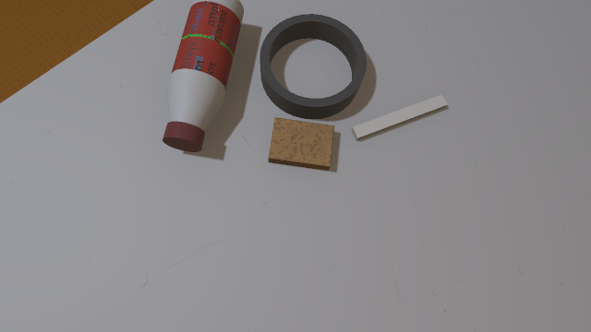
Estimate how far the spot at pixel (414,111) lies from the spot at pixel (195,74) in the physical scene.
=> 187 millimetres
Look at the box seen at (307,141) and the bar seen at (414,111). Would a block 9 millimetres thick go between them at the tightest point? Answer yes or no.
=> yes
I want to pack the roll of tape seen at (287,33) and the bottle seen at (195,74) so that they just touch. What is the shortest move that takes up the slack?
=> 22 millimetres
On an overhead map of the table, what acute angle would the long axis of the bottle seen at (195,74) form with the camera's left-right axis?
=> 81°
